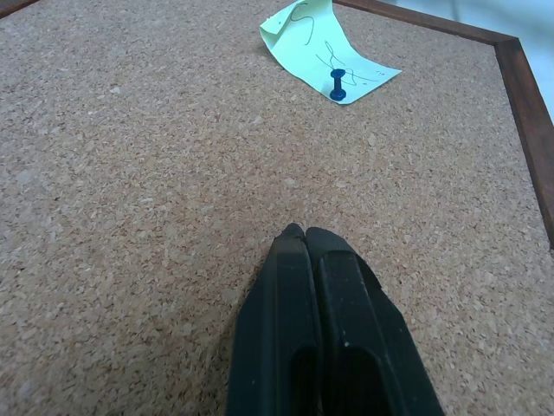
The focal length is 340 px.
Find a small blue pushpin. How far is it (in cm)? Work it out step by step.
Location: (338, 94)
Endpoints: (338, 68), (338, 100)
Size in the image = 100 − 68 = 32 px
Real size ≈ 1.4 cm
Depth = focal length × real size / size in the image = 340 × 1.4 / 32 = 14.9 cm
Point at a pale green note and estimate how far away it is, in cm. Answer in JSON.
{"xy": [303, 35], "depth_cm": 18.6}
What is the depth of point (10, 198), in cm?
10.2
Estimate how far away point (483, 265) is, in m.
0.11
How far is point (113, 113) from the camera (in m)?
0.13
